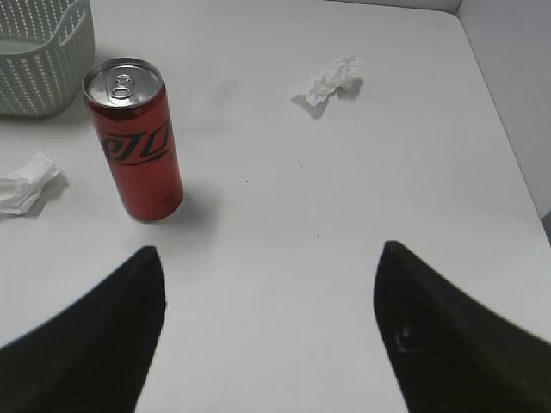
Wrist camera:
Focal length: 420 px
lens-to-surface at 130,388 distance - 3.7 inches
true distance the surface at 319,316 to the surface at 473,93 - 13.9 inches
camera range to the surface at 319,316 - 13.3 inches
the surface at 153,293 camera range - 4.3 inches
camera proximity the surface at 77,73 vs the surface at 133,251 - The surface at 133,251
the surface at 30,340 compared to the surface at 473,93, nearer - The surface at 30,340
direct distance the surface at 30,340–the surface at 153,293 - 1.4 inches
